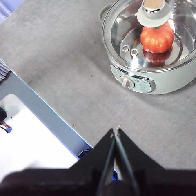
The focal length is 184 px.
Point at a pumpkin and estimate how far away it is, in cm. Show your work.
Location: (157, 37)
Endpoints: (141, 42), (174, 35)
Span in pixels = √((174 - 141)² + (42 - 35)²) = 34 px
Actual span ≈ 7.9 cm
Depth = focal length · actual span / span in pixels = 184 · 7.9 / 34 = 42.8 cm
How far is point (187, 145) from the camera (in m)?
0.431
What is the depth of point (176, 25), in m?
0.488
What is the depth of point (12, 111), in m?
0.566
